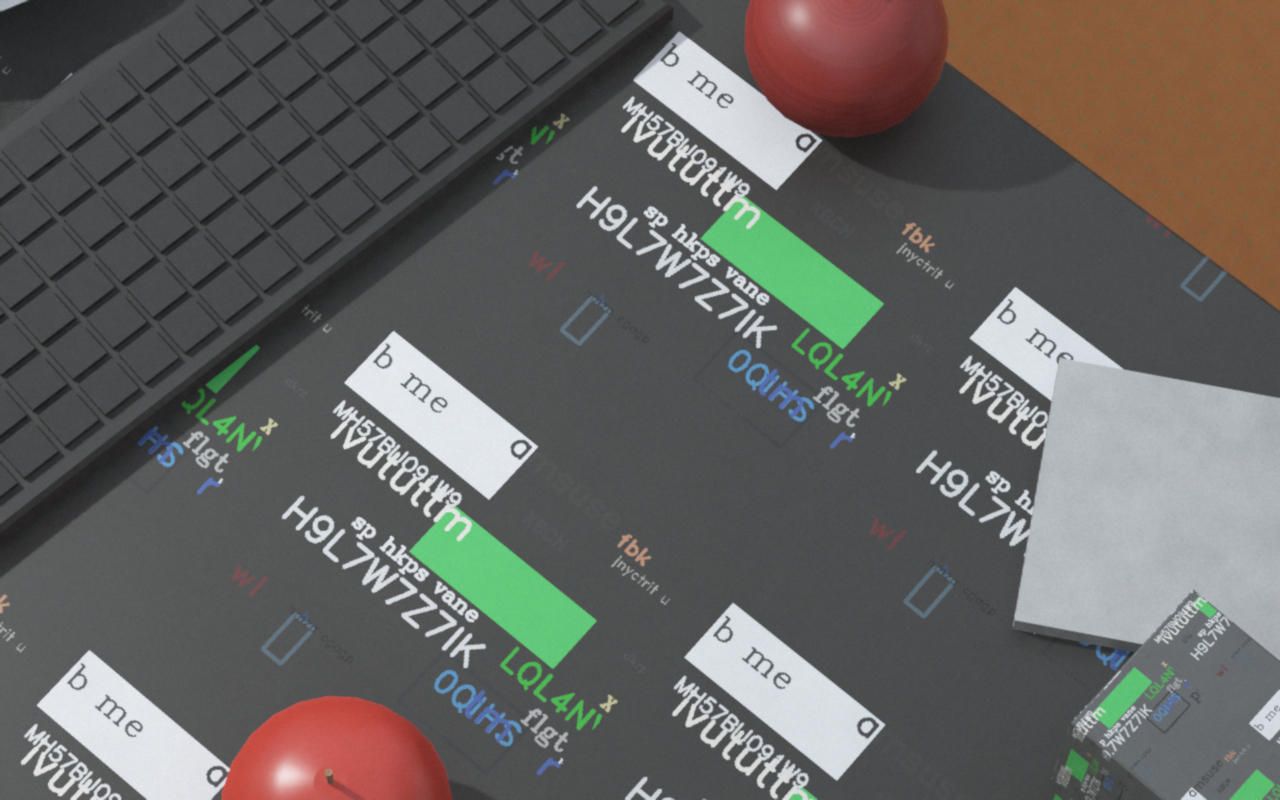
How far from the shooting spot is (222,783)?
1487mm

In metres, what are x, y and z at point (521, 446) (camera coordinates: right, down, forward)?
(-0.044, 0.017, 1.537)

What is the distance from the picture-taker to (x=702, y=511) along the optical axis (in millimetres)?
1528

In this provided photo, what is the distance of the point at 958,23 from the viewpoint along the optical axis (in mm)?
2655

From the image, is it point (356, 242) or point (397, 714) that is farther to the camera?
point (356, 242)

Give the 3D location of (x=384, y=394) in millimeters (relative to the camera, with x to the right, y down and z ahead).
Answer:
(-96, -2, 1545)

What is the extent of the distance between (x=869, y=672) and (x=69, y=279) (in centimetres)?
33.3

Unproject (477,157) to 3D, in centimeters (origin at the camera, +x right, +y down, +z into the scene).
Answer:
(-6.2, -9.2, 156.8)

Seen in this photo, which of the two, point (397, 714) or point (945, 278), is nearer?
point (397, 714)

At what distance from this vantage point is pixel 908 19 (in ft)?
5.028

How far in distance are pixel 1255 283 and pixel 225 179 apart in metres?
1.160

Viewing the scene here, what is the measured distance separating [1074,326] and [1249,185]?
1084 millimetres

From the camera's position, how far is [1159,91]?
2.638 m

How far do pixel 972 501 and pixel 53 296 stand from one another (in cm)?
35.2

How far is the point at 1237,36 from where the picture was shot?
265.3 centimetres

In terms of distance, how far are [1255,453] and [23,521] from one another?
457 mm

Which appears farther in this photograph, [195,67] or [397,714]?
[195,67]

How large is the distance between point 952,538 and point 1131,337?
0.352 feet

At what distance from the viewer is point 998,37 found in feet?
8.698

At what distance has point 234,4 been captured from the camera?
158.7 cm

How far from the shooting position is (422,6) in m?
1.588
